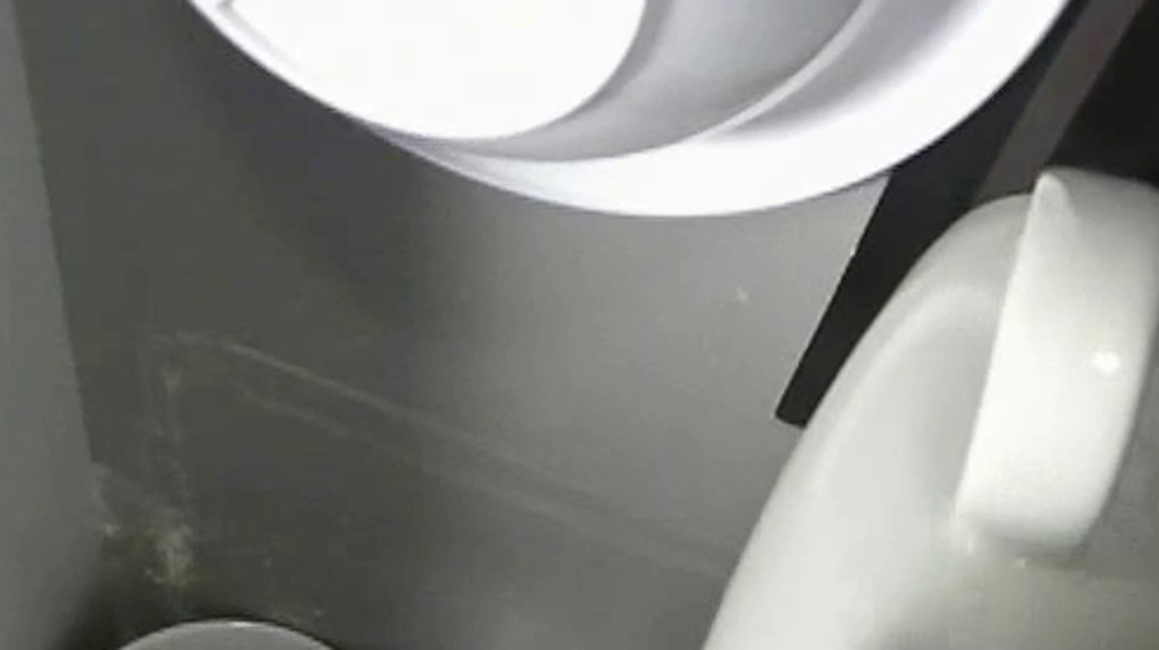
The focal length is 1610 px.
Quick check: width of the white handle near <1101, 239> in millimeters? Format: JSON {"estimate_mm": 18}
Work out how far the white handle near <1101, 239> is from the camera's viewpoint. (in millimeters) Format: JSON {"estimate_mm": 207}
